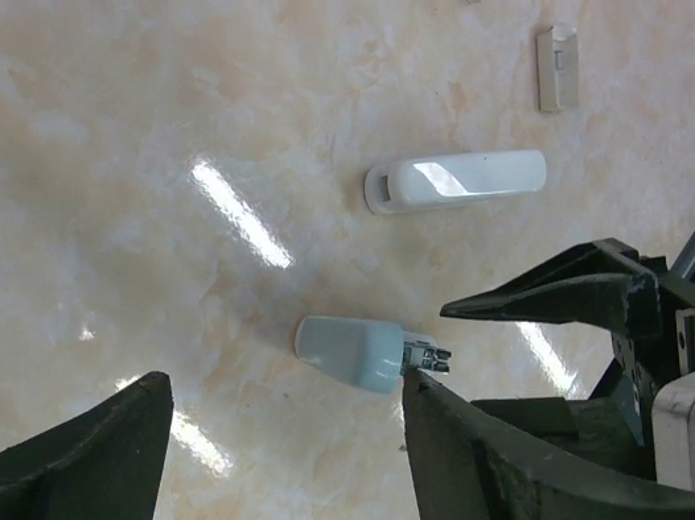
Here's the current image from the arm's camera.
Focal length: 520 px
At its longest, the staples measures roughly 6 centimetres.
The distance between the lens and the staples is 38 centimetres.
A grasp on the staples requires a jaw opening of about 3 centimetres.
